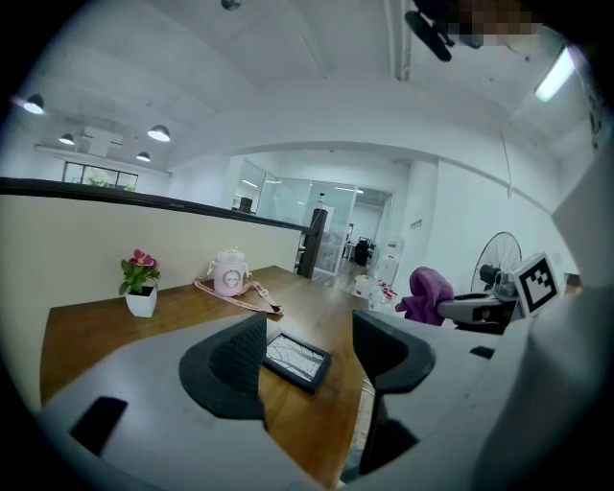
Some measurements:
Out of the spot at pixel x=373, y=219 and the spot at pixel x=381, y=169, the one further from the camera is the spot at pixel x=373, y=219.
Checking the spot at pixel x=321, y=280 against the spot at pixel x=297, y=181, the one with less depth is the spot at pixel x=321, y=280.
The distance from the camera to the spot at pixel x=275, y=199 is 4.4 meters.
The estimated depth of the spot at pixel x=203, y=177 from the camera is 3.0 meters.
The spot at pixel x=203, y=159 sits 2.9 meters from the camera.
